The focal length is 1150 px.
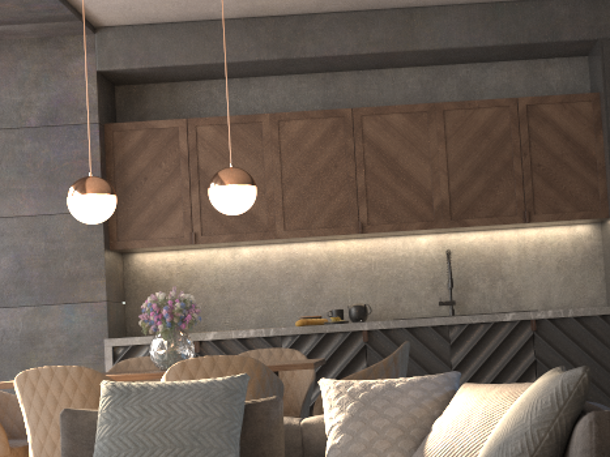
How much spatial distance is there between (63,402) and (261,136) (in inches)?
132

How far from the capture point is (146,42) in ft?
26.0

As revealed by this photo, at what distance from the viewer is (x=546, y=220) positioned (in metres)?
7.71

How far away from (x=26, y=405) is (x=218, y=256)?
333cm

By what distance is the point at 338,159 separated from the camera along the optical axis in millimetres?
7870

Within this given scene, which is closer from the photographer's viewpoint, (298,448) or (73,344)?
(298,448)

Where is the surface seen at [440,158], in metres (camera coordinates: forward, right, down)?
(7.81, 0.92, -0.48)

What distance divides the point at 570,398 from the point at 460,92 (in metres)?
5.76

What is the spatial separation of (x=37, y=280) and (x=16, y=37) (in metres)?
1.64

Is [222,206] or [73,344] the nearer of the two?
[222,206]

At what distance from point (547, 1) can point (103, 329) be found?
3.69 metres

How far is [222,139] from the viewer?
7.95 m

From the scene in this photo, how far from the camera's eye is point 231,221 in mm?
7899

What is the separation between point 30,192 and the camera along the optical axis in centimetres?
789

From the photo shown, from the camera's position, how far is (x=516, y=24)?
25.3 ft

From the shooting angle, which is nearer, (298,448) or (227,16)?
(298,448)

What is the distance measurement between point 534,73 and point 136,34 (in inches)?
110

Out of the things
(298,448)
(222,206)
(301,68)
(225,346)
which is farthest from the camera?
(301,68)

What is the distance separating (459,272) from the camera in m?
8.08

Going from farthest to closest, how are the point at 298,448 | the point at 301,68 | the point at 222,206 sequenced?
the point at 301,68, the point at 222,206, the point at 298,448

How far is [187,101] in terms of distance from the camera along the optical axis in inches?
329

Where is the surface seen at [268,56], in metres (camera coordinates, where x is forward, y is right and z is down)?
(7.83, -0.24, -1.16)

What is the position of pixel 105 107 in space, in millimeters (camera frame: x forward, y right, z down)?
(8094, -1365, -830)
